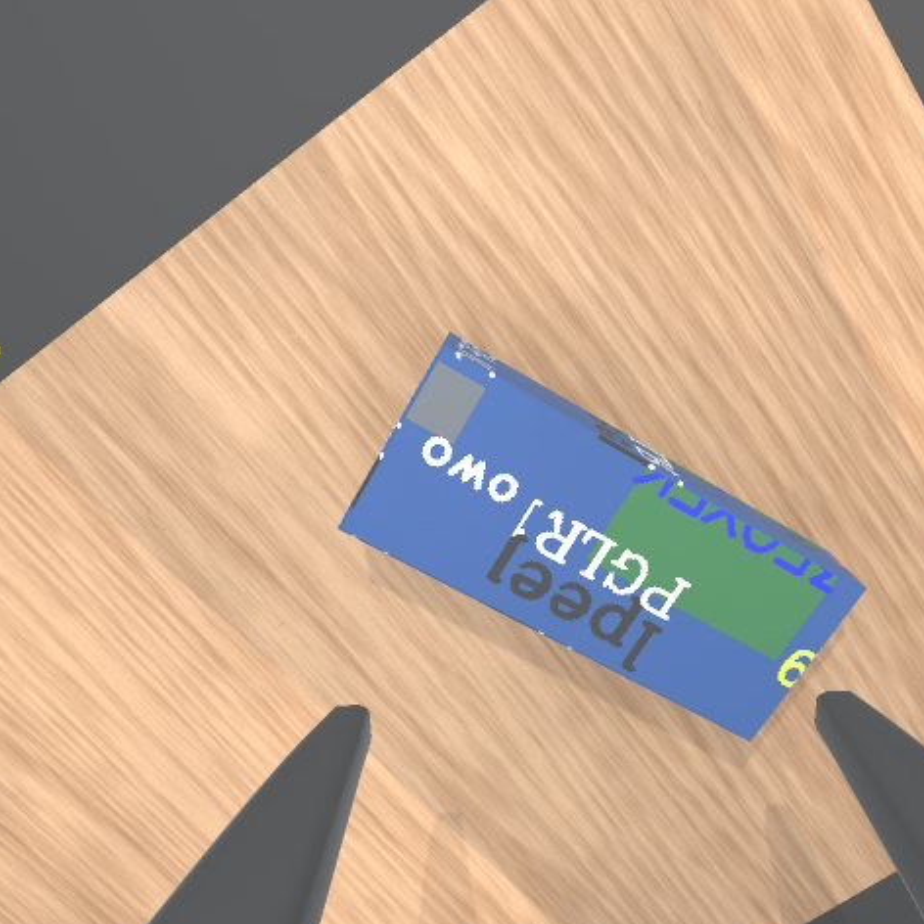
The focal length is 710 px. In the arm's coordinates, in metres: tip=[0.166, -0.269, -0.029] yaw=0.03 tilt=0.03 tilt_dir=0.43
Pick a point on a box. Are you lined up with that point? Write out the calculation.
Box: pixel (598, 541)
Spot straight below the gripper: (569, 594)
Offset right in the picture ≈ 0.006 m
Offset up in the picture ≈ 0.013 m
Picture right, in the arm's axes = (cos(yaw), sin(yaw)) = (cos(0.03), sin(0.03)) = (1.000, 0.030)
Picture up, in the arm's axes = (-sin(yaw), cos(yaw)) = (-0.030, 1.000)
Move = offset right × picture right + offset up × picture up = 0.006 × (1.000, 0.030) + 0.013 × (-0.030, 1.000) = (0.006, 0.013) m
New position = tip + move = (0.166, -0.269) + (0.006, 0.013) = (0.172, -0.256) m
Length of the move = √(0.006² + 0.013²) = 0.014 m
Lined up (within 0.02 m)? 0.014 < 0.02, so yes
